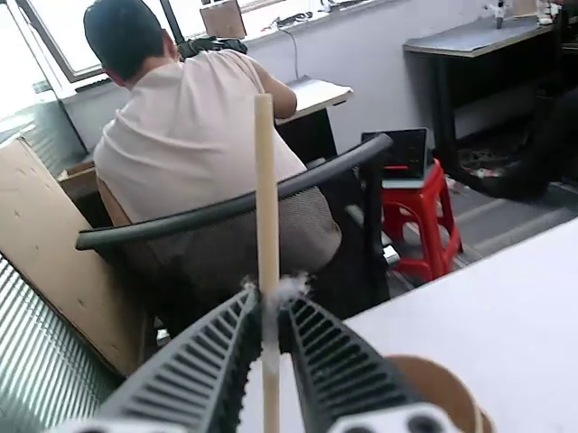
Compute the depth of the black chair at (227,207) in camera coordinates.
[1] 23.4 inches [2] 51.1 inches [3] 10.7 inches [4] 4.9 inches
1
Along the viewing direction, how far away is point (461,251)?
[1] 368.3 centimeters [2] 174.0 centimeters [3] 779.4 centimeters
2
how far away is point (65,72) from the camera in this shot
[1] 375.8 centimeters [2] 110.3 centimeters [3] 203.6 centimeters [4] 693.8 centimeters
3
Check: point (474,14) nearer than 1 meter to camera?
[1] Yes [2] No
2
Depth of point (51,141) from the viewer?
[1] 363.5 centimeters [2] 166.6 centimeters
2
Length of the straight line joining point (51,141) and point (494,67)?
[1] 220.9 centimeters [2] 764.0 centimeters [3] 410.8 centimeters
1
